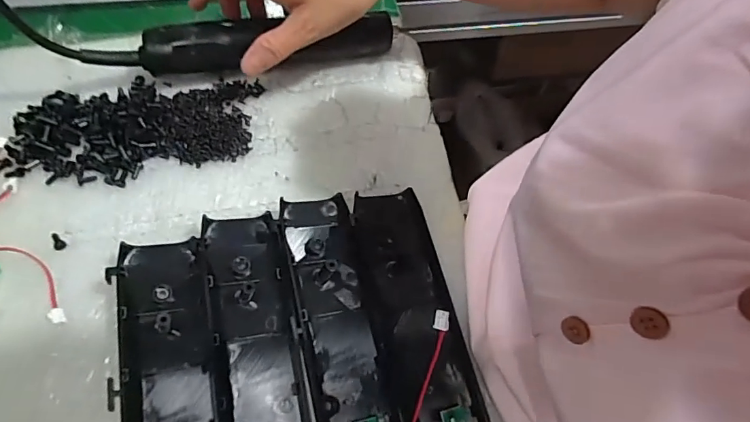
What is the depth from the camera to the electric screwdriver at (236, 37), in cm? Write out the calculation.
Opposite edges: (138, 51), (392, 38)
Actual size parallel to the image plane ≈ 20.6 cm
Size in the image = sqrt((392 - 138)^2 + (51 - 38)^2) = 254 px
Focal length ≈ 470 px
Distance = focal length * actual size / size in the image = 470 * 20.6 / 254 = 38.1 cm
